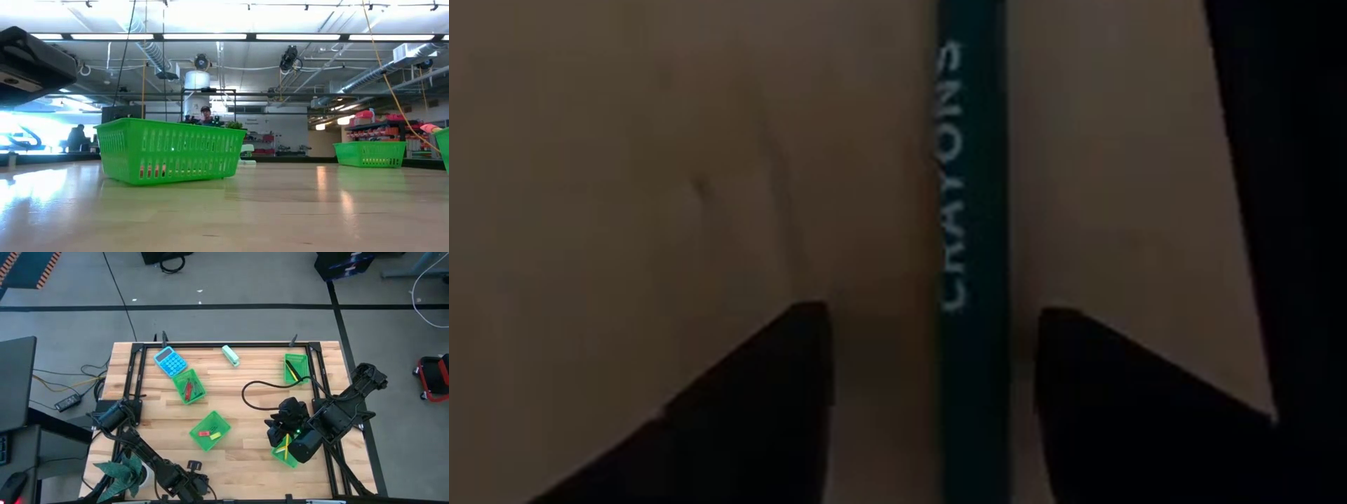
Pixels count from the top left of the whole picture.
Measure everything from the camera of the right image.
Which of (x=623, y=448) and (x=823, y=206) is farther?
(x=823, y=206)

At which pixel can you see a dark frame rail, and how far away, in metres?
(1277,51), 0.116 metres

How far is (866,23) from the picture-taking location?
11.1 cm

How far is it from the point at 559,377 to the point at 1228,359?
0.09m

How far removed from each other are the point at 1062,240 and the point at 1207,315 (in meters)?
0.02

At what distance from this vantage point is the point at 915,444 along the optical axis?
0.383 ft

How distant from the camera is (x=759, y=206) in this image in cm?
11.2

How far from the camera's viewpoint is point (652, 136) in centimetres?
10.9

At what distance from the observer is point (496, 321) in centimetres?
10.9

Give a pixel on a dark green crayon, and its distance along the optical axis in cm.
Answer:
(969, 195), 10.9 cm

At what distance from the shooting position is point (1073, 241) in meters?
0.12

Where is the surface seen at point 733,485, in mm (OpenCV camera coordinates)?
(-11, 16, 63)

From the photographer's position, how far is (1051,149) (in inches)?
4.55

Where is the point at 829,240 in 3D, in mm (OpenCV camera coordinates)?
(-9, -2, 113)

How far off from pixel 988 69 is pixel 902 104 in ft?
0.04

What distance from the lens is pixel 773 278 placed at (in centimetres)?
11.3

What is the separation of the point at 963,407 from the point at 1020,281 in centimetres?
1.8

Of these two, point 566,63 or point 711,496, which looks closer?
point 711,496
